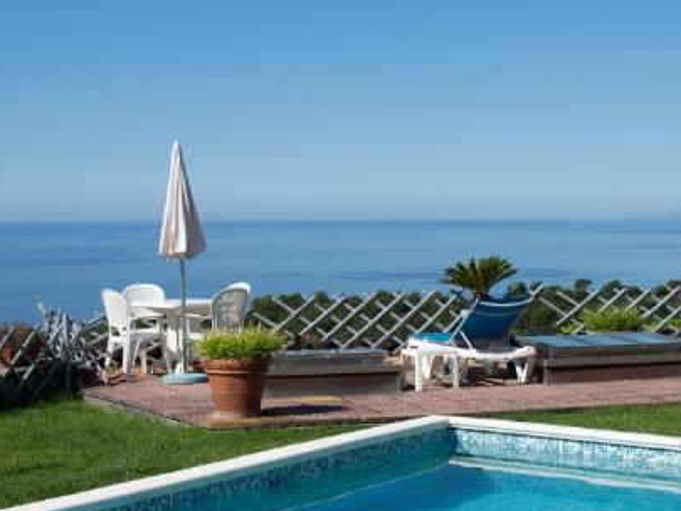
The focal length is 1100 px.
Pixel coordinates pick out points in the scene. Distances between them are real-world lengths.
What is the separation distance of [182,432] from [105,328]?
4.47m

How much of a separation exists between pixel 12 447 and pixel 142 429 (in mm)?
936

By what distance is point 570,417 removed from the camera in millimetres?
8082

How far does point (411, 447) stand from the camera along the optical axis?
7.26 m

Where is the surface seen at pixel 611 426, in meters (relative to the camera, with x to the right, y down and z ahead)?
(1.94, 1.23, 7.77)

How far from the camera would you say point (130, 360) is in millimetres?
11014

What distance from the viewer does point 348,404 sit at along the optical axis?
885 cm

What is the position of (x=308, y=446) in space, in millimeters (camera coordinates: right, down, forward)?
(-189, 1143, 6514)

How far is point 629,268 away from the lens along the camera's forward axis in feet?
182

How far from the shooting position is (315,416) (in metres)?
8.18

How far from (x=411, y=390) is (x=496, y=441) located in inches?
90.5

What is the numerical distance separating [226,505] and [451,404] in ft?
10.5

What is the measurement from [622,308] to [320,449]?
6.71 m

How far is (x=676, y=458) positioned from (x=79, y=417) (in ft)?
15.3

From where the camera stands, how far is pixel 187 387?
32.9 feet

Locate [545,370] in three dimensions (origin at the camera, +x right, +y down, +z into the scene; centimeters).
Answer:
(187, 106, 994)

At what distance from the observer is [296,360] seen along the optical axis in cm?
920

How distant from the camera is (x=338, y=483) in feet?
21.6
